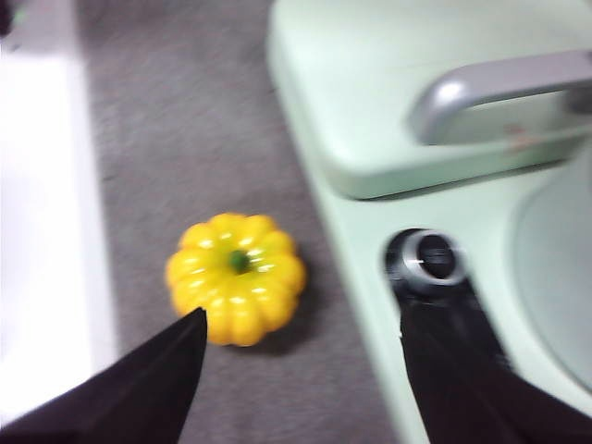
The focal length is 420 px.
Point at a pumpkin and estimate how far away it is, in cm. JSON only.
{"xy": [236, 277], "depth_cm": 23.9}
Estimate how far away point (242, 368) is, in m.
0.265
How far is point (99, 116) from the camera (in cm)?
33.8
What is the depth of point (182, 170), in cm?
32.4
